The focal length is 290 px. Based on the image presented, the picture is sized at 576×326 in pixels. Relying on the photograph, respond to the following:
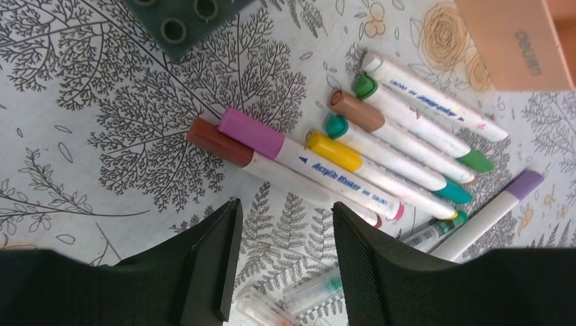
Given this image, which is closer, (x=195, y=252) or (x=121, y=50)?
(x=195, y=252)

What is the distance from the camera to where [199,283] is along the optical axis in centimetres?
7.7

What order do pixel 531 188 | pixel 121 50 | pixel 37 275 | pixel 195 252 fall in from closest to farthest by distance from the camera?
pixel 37 275 → pixel 195 252 → pixel 121 50 → pixel 531 188

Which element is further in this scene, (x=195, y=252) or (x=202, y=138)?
(x=202, y=138)

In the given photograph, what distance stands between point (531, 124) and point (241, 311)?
0.249 metres

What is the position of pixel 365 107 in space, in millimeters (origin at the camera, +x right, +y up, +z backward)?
(40, 31, -156)

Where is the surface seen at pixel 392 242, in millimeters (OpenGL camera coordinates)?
(31, -23, -88)

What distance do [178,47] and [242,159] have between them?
0.054m

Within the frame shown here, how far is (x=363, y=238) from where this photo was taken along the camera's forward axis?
0.091 metres

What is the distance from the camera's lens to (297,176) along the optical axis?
15.1 cm

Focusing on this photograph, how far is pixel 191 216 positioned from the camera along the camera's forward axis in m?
0.146

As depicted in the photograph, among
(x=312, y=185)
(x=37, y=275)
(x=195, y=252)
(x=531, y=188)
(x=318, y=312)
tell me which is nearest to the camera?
(x=37, y=275)

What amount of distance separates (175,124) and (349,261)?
0.314ft

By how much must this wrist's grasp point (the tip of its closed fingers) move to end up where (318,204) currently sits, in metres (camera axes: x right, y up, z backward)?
(0.019, -0.003, -0.014)

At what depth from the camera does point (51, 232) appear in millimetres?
126

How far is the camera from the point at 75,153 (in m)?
0.122

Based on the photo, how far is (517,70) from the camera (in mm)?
178

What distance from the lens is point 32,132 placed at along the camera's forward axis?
116mm

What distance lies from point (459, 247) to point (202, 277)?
0.195 meters

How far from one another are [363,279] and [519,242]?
0.249 m

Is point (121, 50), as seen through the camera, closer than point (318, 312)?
Yes

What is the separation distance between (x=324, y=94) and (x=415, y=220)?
0.112 m

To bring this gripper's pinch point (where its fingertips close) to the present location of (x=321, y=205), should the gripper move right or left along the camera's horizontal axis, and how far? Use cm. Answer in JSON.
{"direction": "right", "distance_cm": 2.0}

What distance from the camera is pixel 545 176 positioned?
244 mm

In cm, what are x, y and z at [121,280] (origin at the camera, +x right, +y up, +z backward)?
(-2.6, -1.8, -4.6)

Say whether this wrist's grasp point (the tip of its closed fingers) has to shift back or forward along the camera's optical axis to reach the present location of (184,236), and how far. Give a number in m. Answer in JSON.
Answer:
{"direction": "back", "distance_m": 0.055}

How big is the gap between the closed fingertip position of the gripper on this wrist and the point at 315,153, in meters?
0.030
